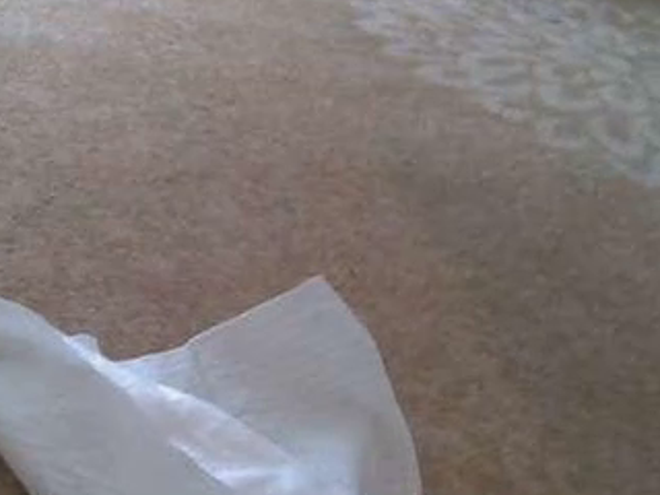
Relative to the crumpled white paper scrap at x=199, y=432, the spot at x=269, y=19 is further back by 35.9 cm.
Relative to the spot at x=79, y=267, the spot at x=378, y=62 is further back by 27.4 cm.
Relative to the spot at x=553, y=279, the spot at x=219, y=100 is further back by 7.5 cm.
